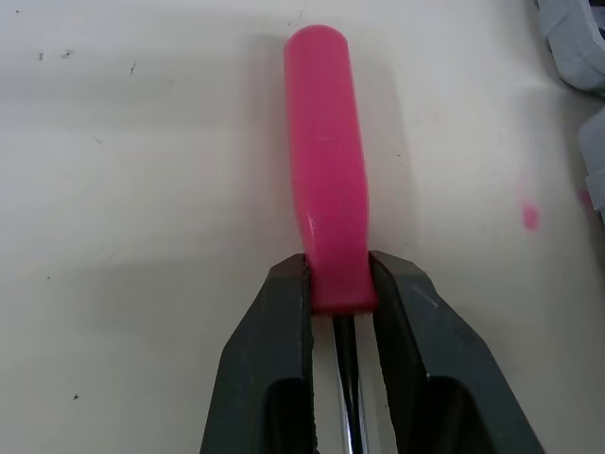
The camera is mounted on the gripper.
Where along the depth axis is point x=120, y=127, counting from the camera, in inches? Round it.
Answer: About 4 in.
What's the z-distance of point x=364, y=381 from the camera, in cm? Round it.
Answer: Roughly 9 cm.
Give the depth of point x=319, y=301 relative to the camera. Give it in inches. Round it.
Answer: 3 in from the camera.
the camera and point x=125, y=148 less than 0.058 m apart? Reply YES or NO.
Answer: NO
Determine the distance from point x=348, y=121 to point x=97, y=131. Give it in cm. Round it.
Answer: Roughly 7 cm.
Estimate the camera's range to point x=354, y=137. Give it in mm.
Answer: It's 98 mm away.
